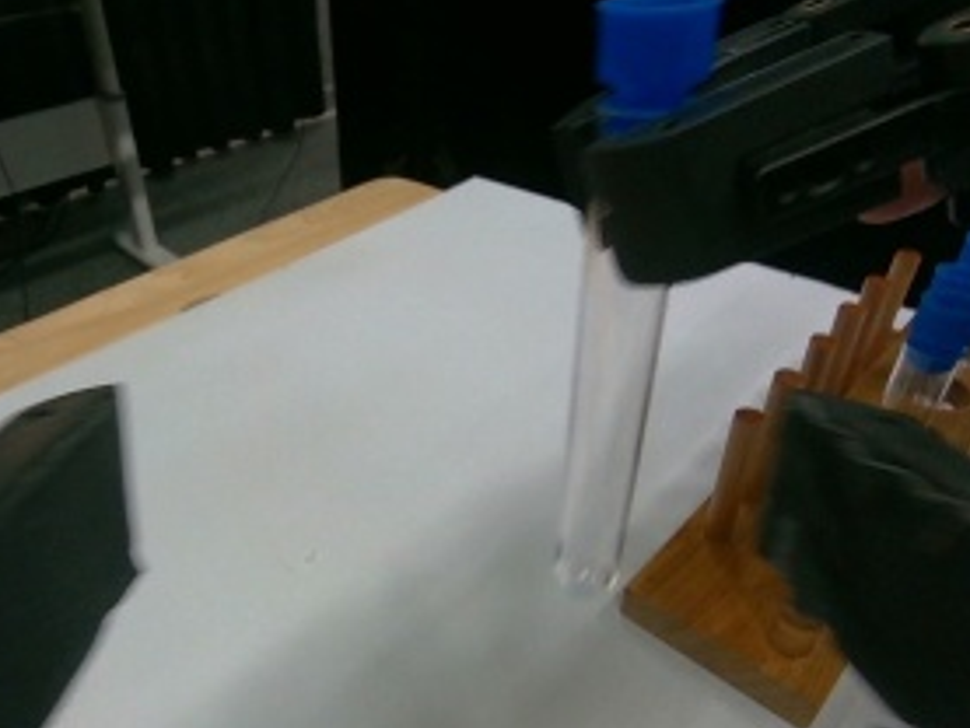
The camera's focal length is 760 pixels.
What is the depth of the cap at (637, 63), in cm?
11.2
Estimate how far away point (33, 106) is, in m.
1.811
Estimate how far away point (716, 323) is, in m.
0.431
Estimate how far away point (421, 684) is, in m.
0.257
